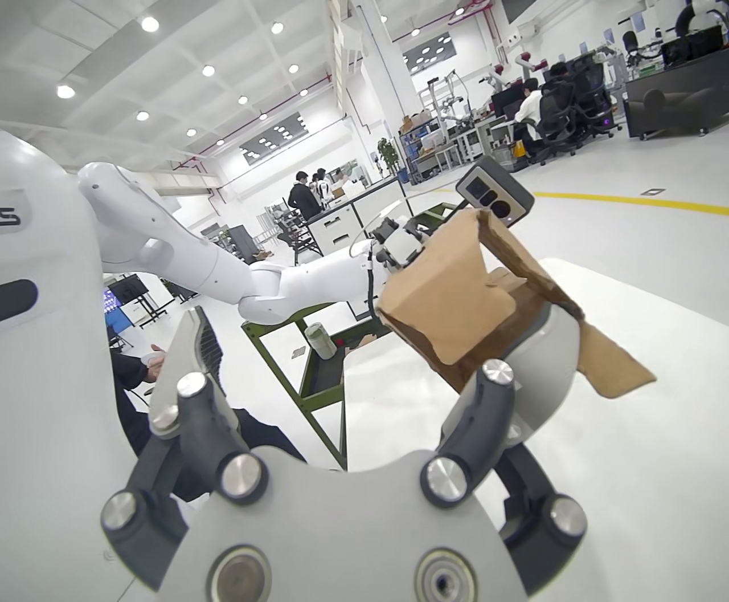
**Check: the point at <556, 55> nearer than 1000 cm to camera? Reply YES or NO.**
YES.

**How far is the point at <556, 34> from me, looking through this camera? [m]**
4.440

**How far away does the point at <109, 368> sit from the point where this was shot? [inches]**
10.7

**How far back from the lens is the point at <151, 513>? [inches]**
2.5

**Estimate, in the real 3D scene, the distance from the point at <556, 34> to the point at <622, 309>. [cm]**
711.5

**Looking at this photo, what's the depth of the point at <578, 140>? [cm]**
343.1

